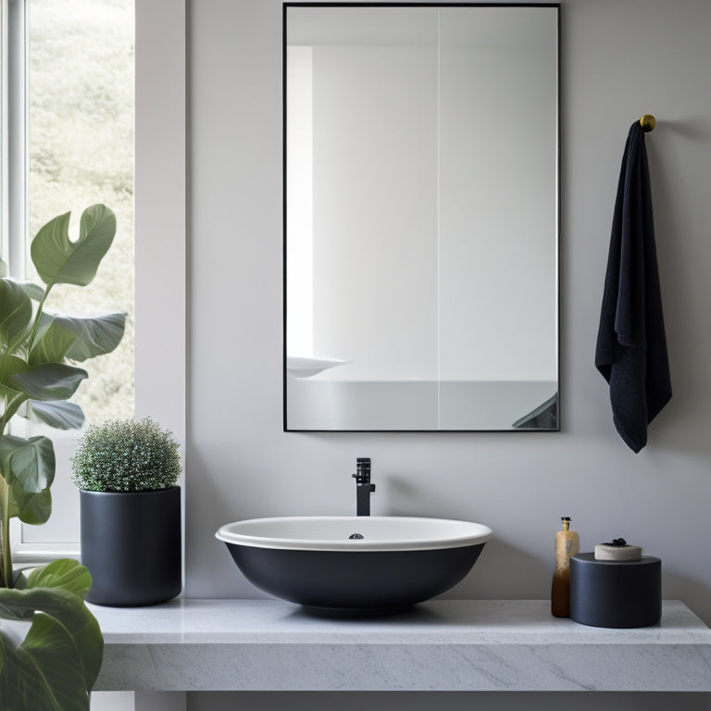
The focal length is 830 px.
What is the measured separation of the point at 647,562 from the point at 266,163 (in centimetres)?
134

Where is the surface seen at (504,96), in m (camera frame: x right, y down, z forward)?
(0.38, -0.67, 2.14)

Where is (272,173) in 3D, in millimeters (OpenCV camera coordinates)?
(-215, -472, 2156)

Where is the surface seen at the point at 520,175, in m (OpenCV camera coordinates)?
(0.43, -0.46, 2.14)

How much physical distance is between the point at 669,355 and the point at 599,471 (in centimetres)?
35

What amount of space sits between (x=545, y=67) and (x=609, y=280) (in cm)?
58

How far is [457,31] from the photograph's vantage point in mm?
2139

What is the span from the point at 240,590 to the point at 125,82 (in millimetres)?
1444

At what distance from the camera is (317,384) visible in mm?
2146

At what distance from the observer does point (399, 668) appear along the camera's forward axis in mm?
1735

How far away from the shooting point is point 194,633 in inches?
69.9

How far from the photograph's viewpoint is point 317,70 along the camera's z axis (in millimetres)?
2143

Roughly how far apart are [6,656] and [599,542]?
1.40 meters

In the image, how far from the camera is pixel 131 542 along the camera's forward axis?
75.2 inches

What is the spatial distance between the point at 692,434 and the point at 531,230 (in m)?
0.67

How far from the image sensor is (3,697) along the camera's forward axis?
148 centimetres

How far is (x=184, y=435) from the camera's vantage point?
215cm

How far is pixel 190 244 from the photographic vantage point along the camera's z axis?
2168 mm
